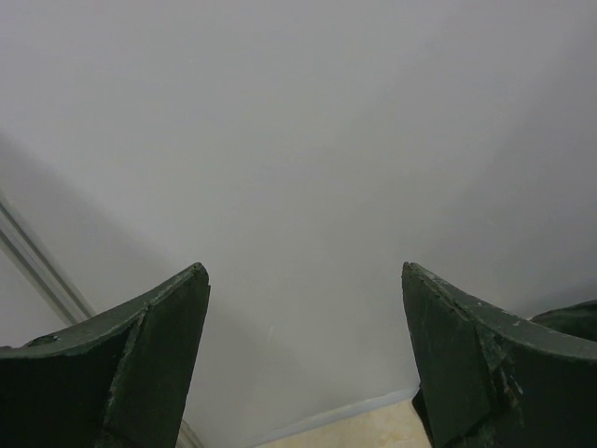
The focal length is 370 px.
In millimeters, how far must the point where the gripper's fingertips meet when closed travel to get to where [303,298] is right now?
479

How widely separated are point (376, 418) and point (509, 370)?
0.721 m

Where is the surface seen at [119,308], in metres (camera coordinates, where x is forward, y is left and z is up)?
(0.097, 0.049, -0.022)

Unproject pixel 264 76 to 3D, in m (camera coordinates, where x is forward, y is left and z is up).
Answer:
(0.465, 0.050, 0.190)

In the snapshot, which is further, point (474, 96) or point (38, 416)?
point (474, 96)

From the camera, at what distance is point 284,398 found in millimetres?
709

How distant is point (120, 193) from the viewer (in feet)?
1.694

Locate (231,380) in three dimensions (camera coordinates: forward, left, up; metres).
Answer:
(0.679, 0.134, -0.291)

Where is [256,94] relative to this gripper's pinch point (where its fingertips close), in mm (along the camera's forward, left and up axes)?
(325, 63, 188)

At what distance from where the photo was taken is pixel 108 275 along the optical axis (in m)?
0.569

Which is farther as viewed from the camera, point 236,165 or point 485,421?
point 236,165

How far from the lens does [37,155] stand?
19.10 inches

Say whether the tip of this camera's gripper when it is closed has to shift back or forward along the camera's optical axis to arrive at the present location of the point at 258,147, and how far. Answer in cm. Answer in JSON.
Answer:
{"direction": "forward", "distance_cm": 35.5}

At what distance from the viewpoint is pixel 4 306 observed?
0.479 meters

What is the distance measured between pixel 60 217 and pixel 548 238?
0.765 meters

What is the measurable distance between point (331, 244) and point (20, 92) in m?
0.462

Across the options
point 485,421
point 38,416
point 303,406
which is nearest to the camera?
point 38,416

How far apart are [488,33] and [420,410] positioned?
622mm

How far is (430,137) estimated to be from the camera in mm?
516

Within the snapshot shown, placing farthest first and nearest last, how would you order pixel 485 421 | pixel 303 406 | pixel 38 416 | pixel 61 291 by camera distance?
pixel 303 406, pixel 61 291, pixel 485 421, pixel 38 416

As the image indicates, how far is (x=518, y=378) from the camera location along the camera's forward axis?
6.7 cm

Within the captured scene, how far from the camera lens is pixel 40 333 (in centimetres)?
51.4

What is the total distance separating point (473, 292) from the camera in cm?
63.9

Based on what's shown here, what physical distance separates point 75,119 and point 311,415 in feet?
2.186

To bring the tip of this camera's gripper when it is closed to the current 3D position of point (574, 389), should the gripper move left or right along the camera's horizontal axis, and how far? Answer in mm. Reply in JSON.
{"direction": "right", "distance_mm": 39}

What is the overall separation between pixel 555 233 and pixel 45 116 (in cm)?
77.9
